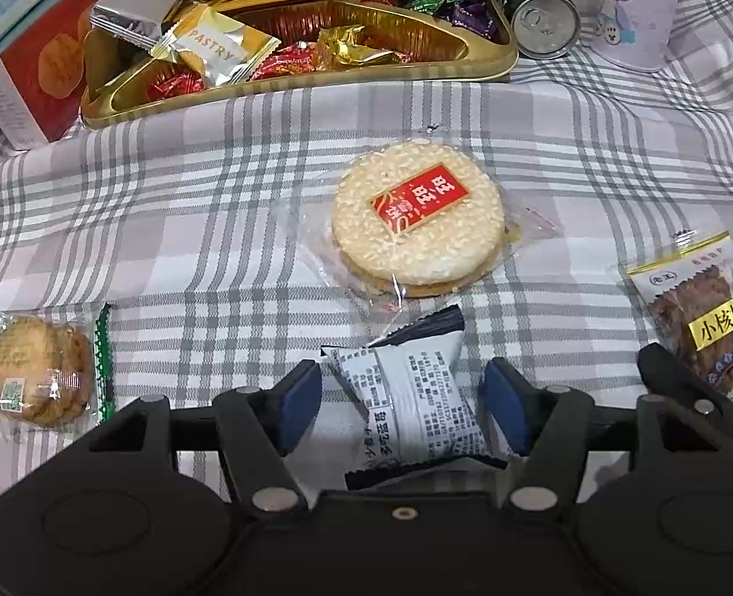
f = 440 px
[request] What's the length of the vector from the tipped can at (537, 19) to the cookie pack at (40, 375)?
[A] 14 inches
[B] 21 inches
[C] 30 inches
[D] 10 inches
[reply] [A]
[request] what is distance of the cookie pack at (40, 375) to the camera
[A] 11 inches
[B] 3 inches
[C] 6 inches
[D] 19 inches
[reply] [C]
[request] Estimate the distance between the camera and the round rice cracker at (416, 225).
[A] 7 inches
[B] 3 inches
[reply] [A]
[request] Depth to the grey-and-white checked cloth at (196, 212), please.
[A] 2 inches
[B] 16 inches
[C] 4 inches
[D] 8 inches
[reply] [D]
[request] Determine whether the tipped can at (537, 19) or the small white-and-navy snack packet at (411, 402) is closer to the camera.
[A] the small white-and-navy snack packet
[B] the tipped can
[reply] [A]
[request] depth of the gold tray at (297, 80)
[A] 17 inches
[B] 9 inches
[reply] [B]
[request] Does point (89, 119) or point (331, 450) sit farther from the camera?
[A] point (331, 450)
[B] point (89, 119)
[reply] [B]
